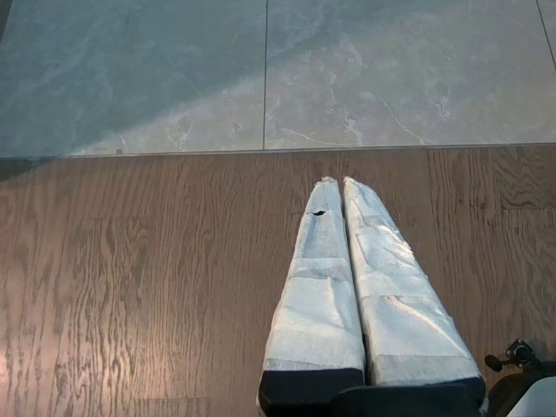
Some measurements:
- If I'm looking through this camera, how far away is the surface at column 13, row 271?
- About 74.7 cm.
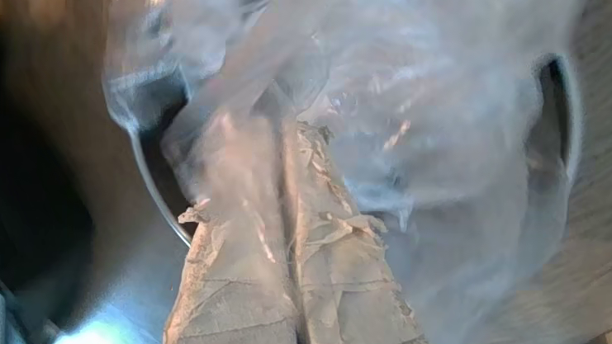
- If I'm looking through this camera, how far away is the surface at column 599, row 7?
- About 45.7 cm.
